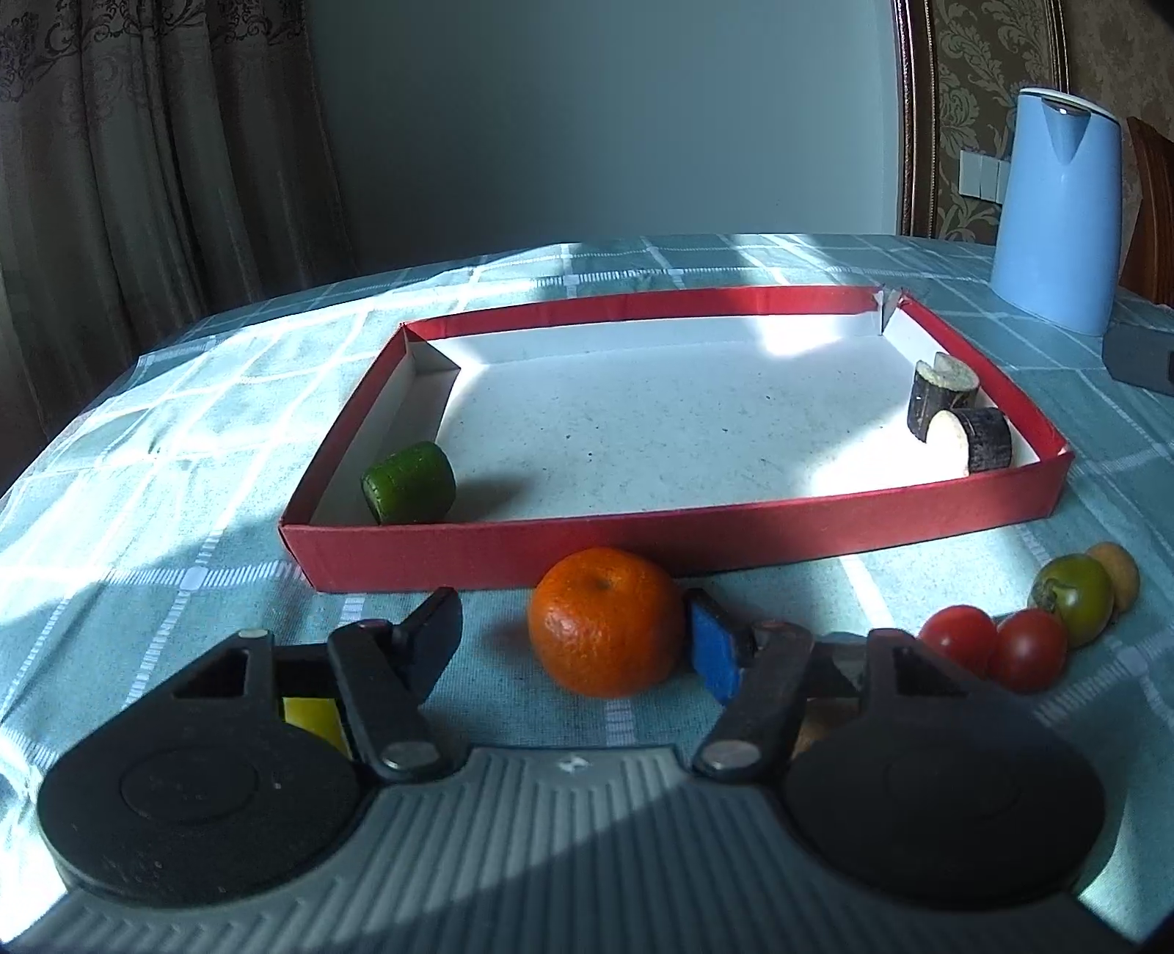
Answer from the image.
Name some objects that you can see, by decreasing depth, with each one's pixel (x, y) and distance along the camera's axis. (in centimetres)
1. red cardboard box: [698, 431], 24.8 cm
2. black and white cylinder: [949, 383], 20.6 cm
3. green cucumber piece: [416, 483], 19.3 cm
4. black and white cylinder: [965, 442], 17.6 cm
5. red cherry tomato: [967, 635], 12.0 cm

